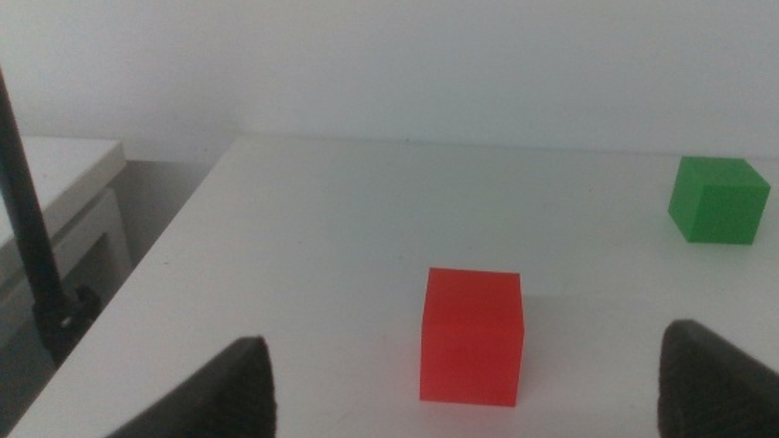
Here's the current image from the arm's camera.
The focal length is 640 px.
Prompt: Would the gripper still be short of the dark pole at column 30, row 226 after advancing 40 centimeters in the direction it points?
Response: nope

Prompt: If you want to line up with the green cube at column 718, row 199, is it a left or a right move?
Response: right

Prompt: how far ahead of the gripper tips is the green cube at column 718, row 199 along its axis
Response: about 35 centimeters

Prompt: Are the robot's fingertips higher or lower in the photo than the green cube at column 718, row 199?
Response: lower

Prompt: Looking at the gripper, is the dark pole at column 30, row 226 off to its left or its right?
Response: left

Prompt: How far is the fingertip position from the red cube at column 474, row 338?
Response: about 21 centimeters

